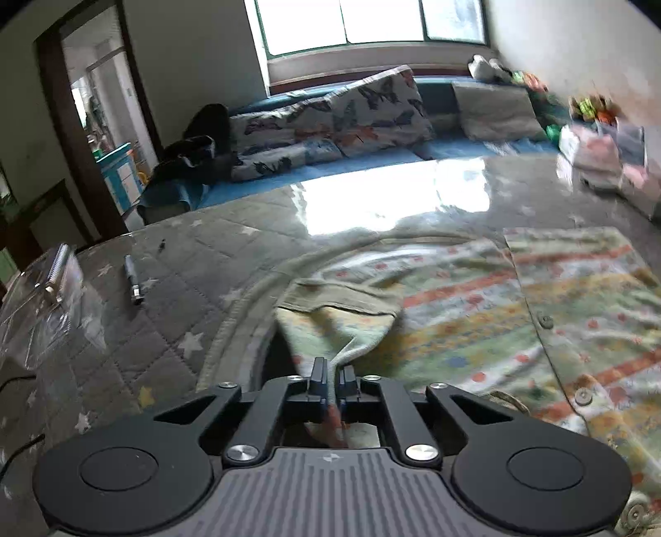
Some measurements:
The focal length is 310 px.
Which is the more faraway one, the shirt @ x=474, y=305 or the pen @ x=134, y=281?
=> The pen is deeper.
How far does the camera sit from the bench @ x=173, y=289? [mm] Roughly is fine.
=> 300 mm from the camera.
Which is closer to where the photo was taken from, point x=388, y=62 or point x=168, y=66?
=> Point x=168, y=66, I think.
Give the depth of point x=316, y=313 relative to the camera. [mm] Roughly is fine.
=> That's 235 mm.
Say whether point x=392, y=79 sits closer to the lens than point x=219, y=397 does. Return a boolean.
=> false
